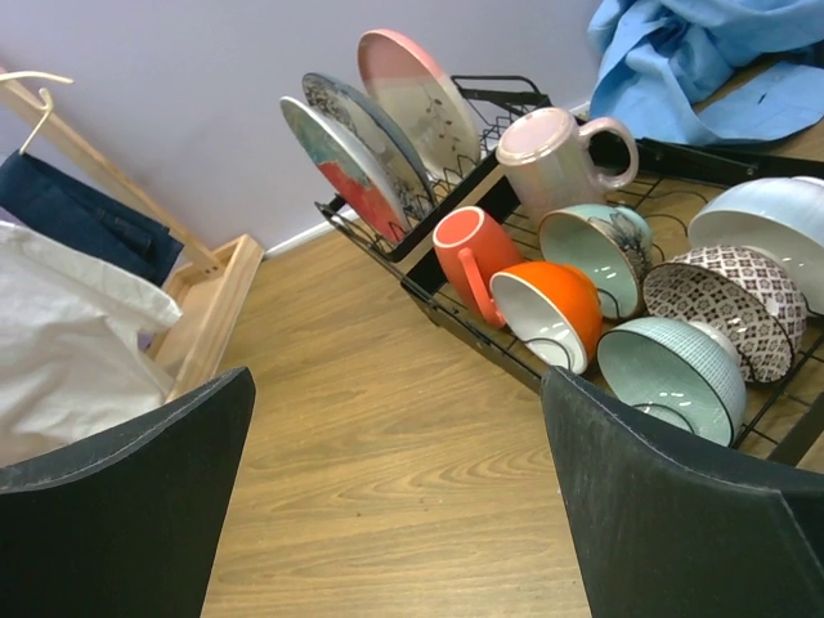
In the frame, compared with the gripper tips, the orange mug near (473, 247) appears higher.
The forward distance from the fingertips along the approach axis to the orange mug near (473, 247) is 281 millimeters.
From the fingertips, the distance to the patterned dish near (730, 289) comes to 308 millimeters.
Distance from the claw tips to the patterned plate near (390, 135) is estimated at 400 millimeters.
